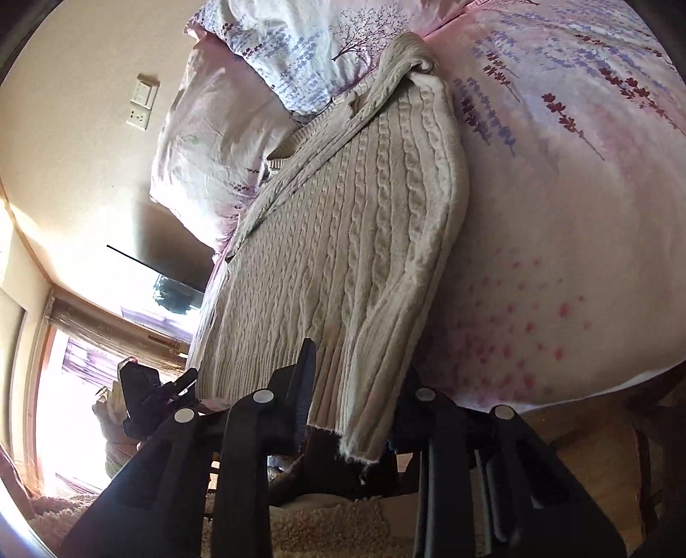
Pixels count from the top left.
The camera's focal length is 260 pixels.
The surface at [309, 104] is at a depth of 404 mm.
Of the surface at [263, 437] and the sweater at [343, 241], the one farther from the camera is the sweater at [343, 241].
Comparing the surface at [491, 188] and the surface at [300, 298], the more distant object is the surface at [300, 298].
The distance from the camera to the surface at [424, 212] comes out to 133 mm.
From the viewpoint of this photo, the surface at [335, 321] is 159 mm away.
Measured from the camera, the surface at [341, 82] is 355 mm away.
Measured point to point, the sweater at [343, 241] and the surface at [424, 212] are 68 mm apart.
